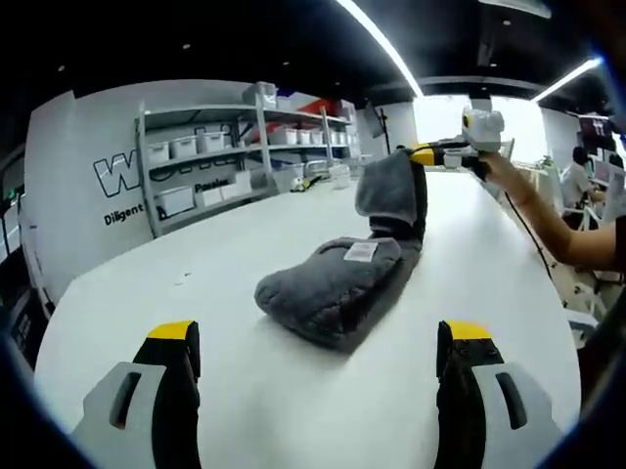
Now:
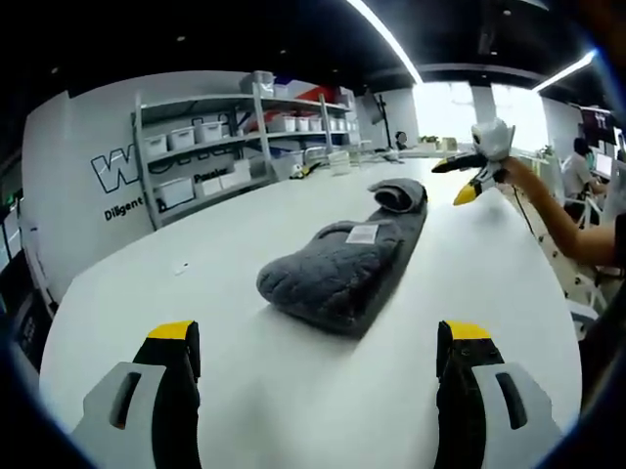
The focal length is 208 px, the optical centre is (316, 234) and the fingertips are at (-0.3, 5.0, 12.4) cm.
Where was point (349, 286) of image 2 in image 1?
[339, 303]
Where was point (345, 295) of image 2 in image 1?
[335, 311]
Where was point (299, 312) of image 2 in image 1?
[293, 325]
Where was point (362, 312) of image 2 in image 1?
[352, 328]
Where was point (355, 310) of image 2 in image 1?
[344, 326]
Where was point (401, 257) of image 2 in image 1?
[400, 276]
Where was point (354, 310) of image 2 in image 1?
[343, 326]
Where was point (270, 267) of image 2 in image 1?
[268, 279]
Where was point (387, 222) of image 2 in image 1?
[387, 241]
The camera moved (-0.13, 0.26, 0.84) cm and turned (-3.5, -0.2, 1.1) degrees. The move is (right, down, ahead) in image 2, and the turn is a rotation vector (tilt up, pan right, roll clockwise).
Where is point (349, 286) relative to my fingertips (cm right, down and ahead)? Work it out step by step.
Same point in image 1: (339, 303)
Lens distortion: small
Corrected for the turn = (339, 303) rotated by (3.5, 0.2, -1.1) degrees = (340, 289)
Shift in x = 340 - 349 = -9 px, too small to triangulate
Depth by eye ≈ 15.6 cm
Right of the camera ≈ 2.5 cm
Down from the camera ≈ 4.1 cm
From the fingertips = (right, down, depth) - fingertips = (2.5, 4.1, 15.6) - (-0.3, 5.0, 12.4) = (2.8, -0.9, 3.2) cm
Would the fingertips close on that exact spot? no
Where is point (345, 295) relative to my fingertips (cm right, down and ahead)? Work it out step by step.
Same point in image 1: (335, 311)
Lens distortion: small
Corrected for the turn = (335, 311) rotated by (3.5, 0.2, -1.1) degrees = (337, 297)
Shift in x = 337 - 345 = -8 px, too small to triangulate
Depth by eye ≈ 15.1 cm
Right of the camera ≈ 2.2 cm
Down from the camera ≈ 4.6 cm
From the fingertips = (right, down, depth) - fingertips = (2.2, 4.6, 15.1) - (-0.3, 5.0, 12.4) = (2.5, -0.4, 2.7) cm
Would the fingertips close on that exact spot? no
